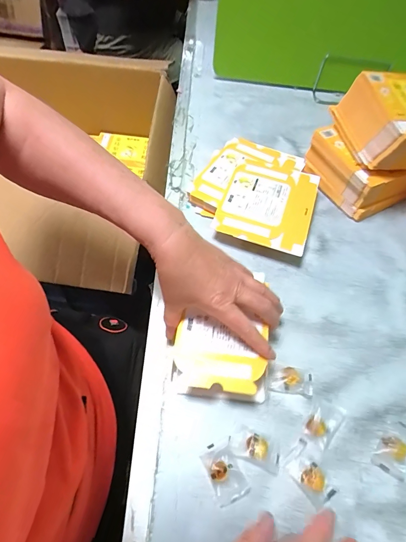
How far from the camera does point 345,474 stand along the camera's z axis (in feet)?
1.143

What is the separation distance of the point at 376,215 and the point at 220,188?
0.267 meters

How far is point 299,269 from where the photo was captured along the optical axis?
488 millimetres

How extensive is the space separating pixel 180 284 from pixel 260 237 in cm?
18.0

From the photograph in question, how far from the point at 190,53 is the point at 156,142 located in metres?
0.351

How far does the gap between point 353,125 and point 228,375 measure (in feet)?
1.489

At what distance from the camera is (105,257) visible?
1.687 feet

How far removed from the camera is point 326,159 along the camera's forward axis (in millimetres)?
549

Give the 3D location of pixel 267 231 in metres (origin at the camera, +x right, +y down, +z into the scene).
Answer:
(0.095, -0.057, 0.483)

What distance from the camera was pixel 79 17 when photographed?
107.7cm

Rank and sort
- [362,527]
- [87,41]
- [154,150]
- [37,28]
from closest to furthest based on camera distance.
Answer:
[362,527], [154,150], [87,41], [37,28]

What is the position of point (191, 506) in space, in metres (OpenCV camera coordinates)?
(-0.011, 0.232, 0.327)

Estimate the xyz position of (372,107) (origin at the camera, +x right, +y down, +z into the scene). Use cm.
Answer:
(25.8, -24.7, 50.2)

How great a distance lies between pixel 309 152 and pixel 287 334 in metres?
0.343

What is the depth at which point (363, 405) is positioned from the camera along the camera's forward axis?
386 millimetres

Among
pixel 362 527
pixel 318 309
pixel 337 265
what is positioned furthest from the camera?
pixel 337 265

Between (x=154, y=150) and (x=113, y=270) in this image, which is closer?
(x=113, y=270)

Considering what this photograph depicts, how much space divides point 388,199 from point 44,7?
1.779 meters

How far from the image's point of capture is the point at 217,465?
0.335 metres

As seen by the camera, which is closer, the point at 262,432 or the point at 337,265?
the point at 262,432

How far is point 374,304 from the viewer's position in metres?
0.463

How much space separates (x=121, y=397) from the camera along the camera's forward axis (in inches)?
17.70

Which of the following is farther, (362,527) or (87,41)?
(87,41)
